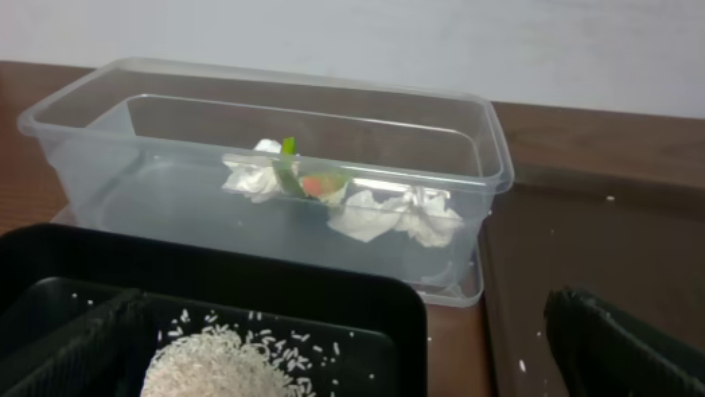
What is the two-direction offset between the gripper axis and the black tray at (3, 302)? 221 mm left, 134 mm down
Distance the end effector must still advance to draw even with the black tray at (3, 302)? 136 mm
